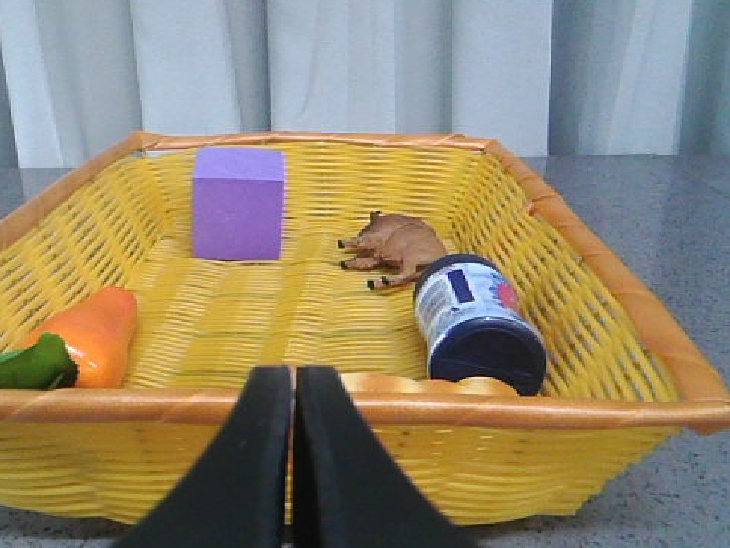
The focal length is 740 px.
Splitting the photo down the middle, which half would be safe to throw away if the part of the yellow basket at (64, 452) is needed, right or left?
Right.

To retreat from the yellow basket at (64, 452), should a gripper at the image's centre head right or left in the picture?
Right.

